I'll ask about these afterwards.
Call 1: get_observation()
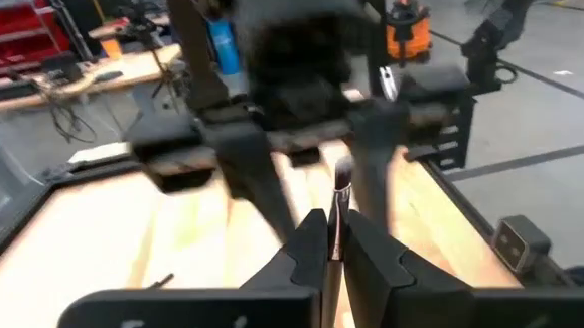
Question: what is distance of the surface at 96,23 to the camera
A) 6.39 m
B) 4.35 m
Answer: B

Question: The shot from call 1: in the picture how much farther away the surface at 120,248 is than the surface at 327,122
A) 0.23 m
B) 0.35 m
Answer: B

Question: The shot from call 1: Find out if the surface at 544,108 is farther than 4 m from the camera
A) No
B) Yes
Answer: A

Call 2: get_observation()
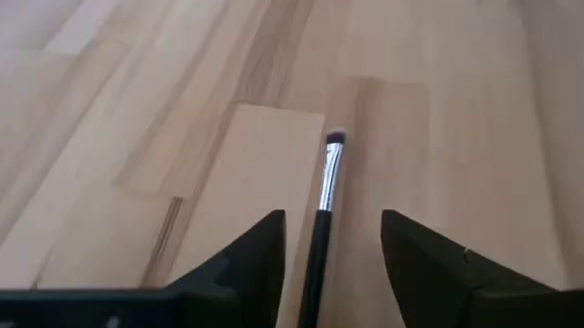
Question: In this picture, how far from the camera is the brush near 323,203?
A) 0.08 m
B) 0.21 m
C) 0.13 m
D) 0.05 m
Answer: C

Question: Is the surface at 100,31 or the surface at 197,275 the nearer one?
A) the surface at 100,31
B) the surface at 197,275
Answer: B

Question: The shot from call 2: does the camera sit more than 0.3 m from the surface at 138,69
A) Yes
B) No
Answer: B

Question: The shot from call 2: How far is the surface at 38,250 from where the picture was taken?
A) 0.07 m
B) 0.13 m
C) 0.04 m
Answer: B

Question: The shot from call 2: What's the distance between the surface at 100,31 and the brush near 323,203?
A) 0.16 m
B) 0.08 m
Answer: A

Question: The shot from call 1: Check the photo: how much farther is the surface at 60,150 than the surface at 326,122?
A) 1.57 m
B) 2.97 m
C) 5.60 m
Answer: B

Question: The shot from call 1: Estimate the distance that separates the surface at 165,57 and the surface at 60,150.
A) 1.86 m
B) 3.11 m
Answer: A

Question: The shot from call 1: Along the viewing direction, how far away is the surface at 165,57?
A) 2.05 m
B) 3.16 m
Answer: A

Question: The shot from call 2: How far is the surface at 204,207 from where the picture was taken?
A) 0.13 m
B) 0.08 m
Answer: A

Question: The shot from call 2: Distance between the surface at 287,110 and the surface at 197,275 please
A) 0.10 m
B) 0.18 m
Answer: A

